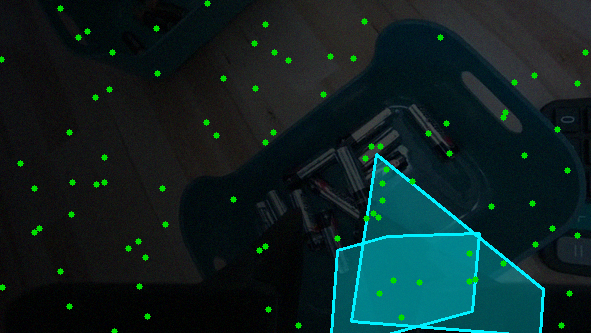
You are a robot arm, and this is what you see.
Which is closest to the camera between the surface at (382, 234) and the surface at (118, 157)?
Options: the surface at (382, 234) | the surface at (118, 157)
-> the surface at (382, 234)
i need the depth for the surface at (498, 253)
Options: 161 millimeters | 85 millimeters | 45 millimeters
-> 161 millimeters
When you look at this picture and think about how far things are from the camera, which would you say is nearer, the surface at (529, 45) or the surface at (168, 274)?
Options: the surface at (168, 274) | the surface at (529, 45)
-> the surface at (529, 45)
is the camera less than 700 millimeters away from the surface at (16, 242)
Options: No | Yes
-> Yes
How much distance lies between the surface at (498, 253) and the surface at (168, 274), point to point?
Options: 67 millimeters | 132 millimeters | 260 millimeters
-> 260 millimeters
